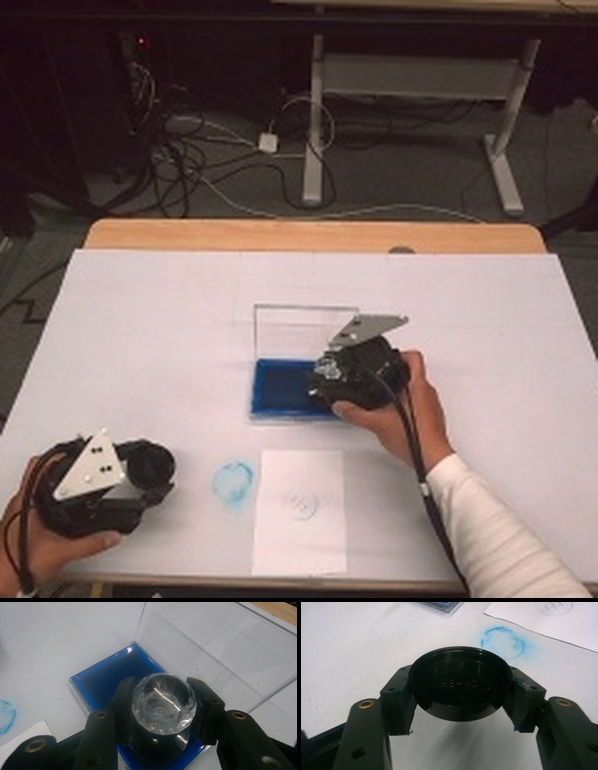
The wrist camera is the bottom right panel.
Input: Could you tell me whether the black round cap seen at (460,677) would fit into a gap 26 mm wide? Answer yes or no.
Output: no
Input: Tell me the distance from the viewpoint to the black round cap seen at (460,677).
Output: Looks like 105 mm.
